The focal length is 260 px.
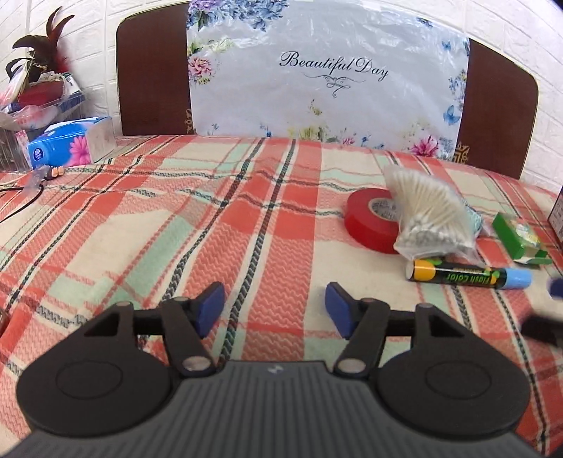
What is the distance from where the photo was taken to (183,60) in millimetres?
353

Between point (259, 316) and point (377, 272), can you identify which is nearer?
point (259, 316)

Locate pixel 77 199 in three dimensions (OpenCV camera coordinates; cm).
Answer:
(-22.0, -3.1, 23.1)

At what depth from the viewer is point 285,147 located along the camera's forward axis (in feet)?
1.142

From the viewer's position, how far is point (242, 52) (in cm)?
33.9

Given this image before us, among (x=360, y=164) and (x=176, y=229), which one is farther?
(x=360, y=164)

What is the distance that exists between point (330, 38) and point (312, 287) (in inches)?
14.12

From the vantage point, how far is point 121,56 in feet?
1.156

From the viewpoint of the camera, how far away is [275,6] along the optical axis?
292 millimetres

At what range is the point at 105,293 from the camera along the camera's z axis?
5.01 inches

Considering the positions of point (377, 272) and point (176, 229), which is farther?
point (176, 229)

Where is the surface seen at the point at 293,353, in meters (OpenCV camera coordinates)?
(0.010, 0.065, 0.123)

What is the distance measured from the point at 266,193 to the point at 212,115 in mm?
248

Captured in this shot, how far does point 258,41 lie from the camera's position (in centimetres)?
32.7

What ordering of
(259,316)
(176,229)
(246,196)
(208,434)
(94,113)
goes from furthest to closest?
(94,113)
(246,196)
(176,229)
(259,316)
(208,434)

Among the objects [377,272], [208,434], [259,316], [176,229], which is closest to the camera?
[208,434]

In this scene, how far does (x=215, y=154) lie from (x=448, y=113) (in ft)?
1.268

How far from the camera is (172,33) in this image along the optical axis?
325 millimetres

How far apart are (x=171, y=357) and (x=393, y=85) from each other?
17.13 inches

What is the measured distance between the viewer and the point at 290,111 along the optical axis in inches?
15.32

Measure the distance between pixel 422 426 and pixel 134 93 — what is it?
54.7cm

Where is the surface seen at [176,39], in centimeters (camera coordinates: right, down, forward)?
(-16.2, -31.0, 33.2)

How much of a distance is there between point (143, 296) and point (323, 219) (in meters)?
0.152
